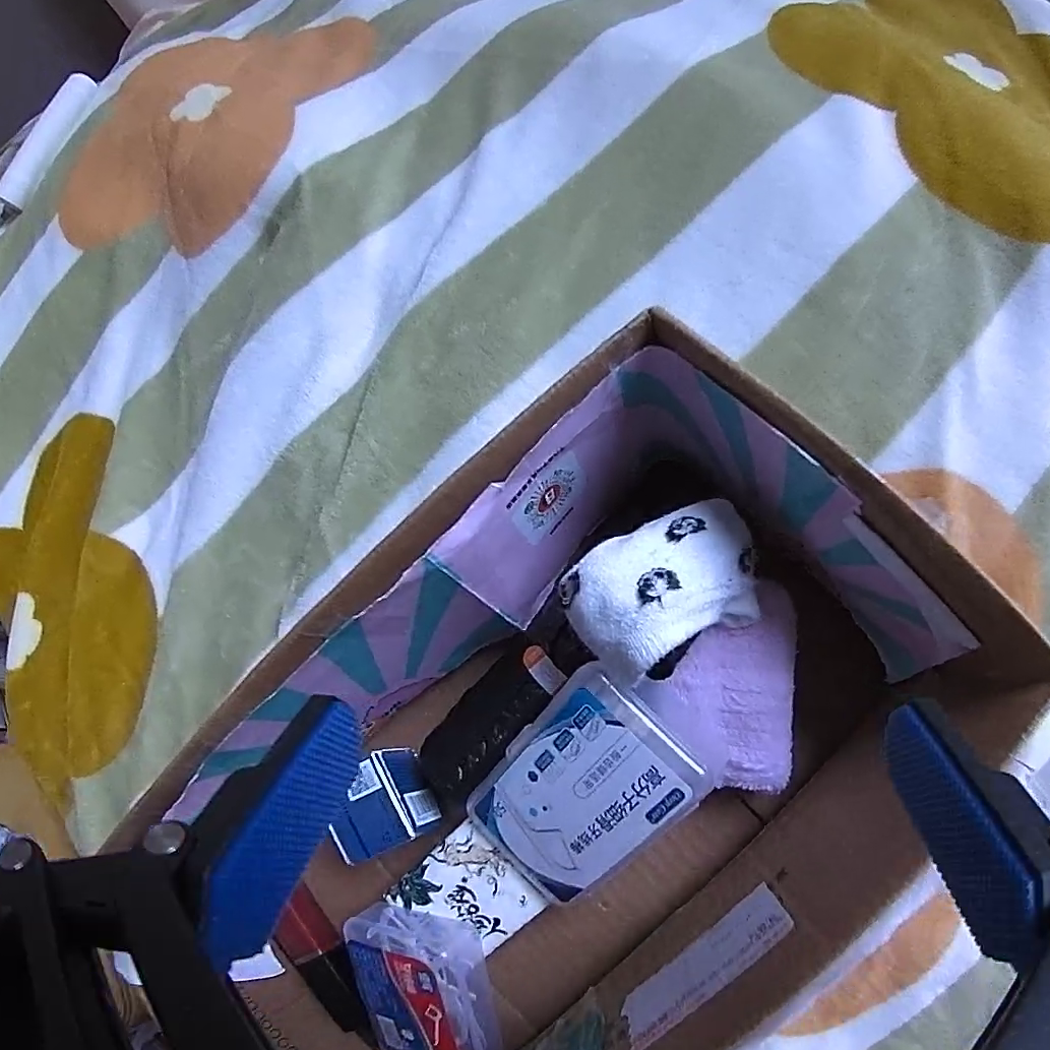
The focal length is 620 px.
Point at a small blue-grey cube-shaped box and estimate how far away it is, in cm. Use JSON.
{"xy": [389, 808], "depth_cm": 20.9}
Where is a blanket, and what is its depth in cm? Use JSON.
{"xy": [530, 106], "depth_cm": 30.5}
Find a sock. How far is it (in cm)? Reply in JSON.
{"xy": [643, 593], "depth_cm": 18.1}
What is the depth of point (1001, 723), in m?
0.147
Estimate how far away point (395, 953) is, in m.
0.178
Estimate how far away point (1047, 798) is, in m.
0.211
